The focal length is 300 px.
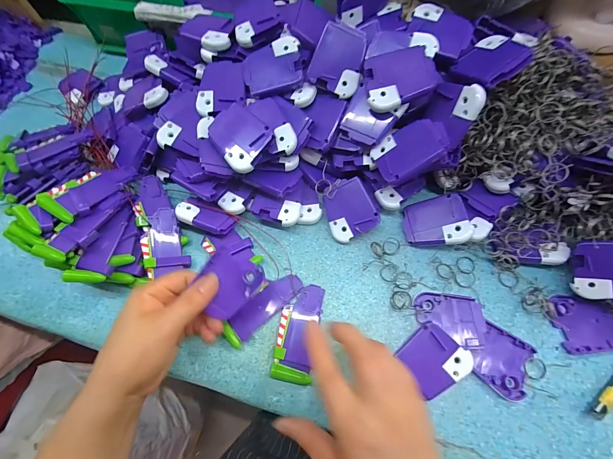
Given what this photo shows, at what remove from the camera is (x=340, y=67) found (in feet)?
0.987

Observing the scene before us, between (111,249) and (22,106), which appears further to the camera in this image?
(22,106)

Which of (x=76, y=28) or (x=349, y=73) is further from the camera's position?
(x=76, y=28)

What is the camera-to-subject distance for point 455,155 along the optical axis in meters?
0.298

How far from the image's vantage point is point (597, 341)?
10.85 inches

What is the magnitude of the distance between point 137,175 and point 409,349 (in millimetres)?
339

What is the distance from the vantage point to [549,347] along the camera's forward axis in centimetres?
28.0

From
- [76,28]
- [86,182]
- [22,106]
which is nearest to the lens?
[86,182]

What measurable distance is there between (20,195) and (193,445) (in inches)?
32.15

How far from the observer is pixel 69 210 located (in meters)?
0.296

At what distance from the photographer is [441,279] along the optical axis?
1.013 feet

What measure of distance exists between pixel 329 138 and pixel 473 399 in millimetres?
277

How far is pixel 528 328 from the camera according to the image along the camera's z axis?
0.942 ft

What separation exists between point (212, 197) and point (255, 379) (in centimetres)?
18.5

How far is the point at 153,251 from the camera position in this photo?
1.022 ft

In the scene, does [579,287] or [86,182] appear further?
[86,182]

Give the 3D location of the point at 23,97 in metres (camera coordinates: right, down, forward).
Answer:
(-0.406, -0.190, 0.434)

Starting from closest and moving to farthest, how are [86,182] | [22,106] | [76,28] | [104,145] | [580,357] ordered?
[580,357], [86,182], [104,145], [22,106], [76,28]

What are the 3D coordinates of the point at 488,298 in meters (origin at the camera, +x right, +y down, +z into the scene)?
(0.180, 0.068, 0.300)

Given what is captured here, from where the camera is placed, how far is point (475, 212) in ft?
1.028

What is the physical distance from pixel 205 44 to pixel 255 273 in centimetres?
26.0

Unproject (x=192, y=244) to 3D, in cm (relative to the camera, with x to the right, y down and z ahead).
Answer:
(-12.8, 1.6, 33.8)

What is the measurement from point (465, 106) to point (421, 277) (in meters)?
0.167
